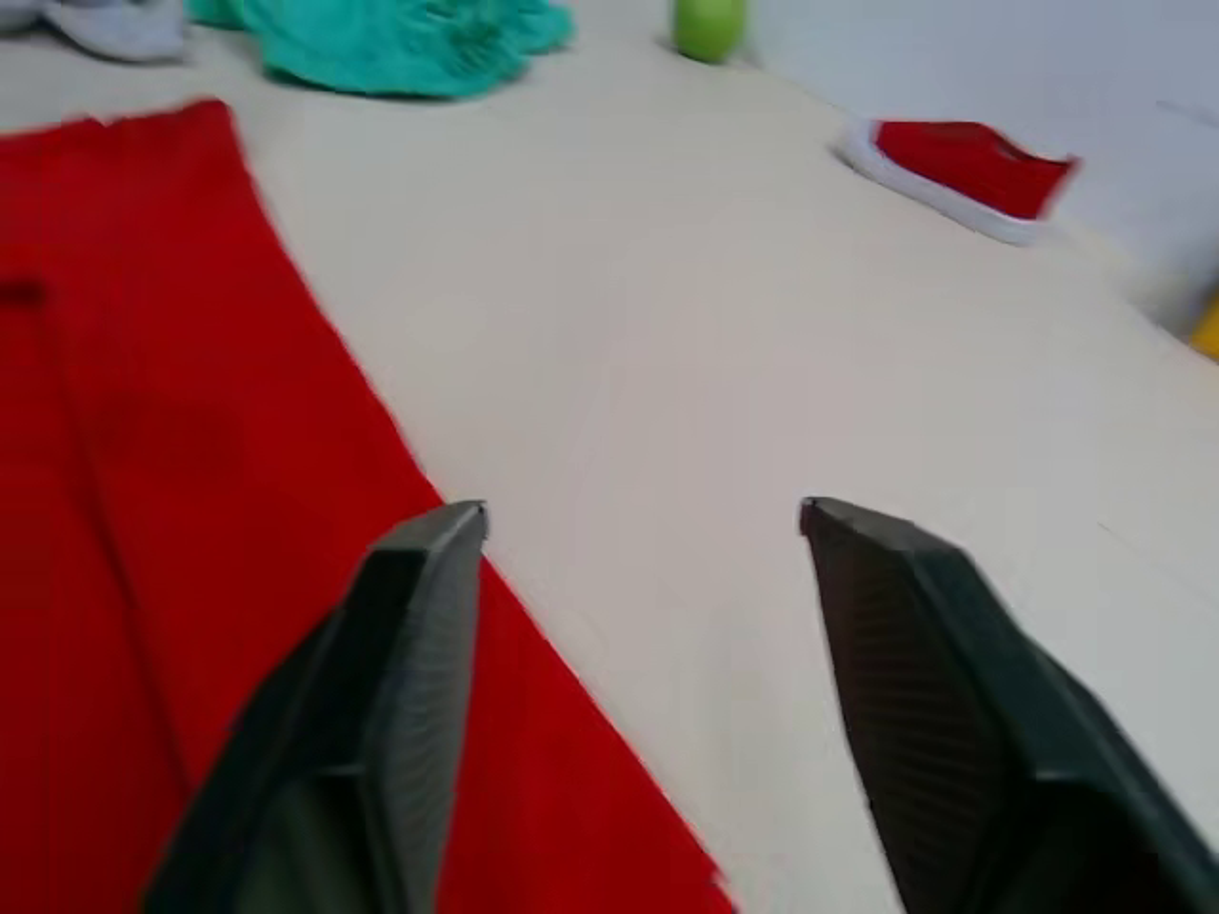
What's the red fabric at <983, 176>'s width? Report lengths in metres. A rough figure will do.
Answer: 0.05 metres, roughly.
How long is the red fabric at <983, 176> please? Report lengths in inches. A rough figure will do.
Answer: I'd put the red fabric at <983, 176> at 5 inches.
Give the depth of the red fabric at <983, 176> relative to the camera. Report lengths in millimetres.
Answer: It's about 527 millimetres away.
